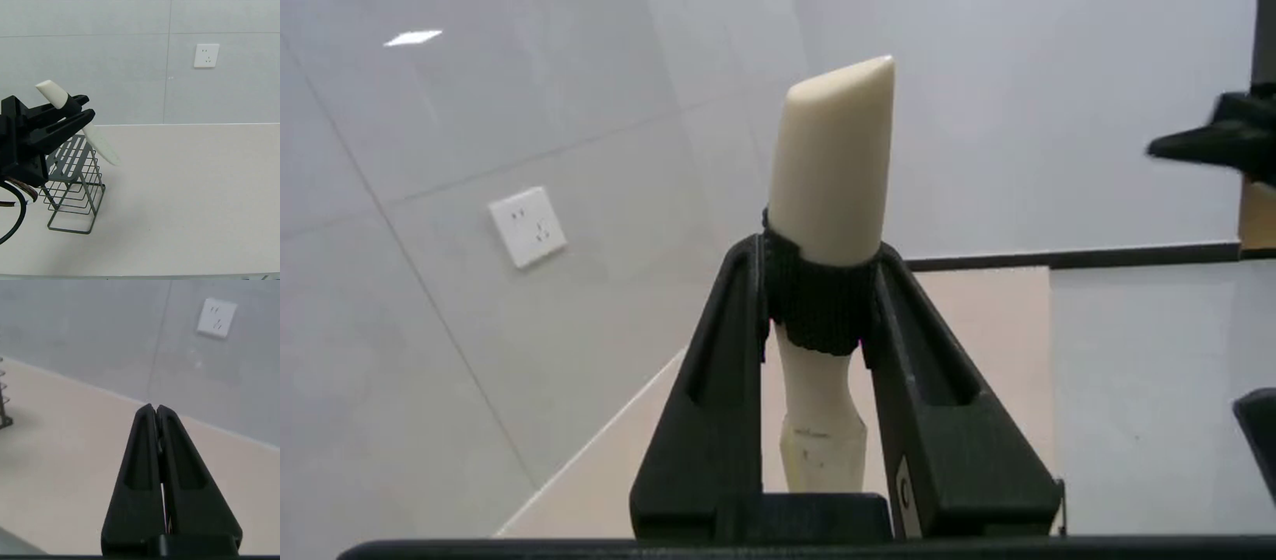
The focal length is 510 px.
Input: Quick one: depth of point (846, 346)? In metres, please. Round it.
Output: 0.11 m.
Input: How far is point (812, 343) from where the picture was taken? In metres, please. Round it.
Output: 0.10 m.
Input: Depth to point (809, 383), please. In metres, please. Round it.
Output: 0.12 m.
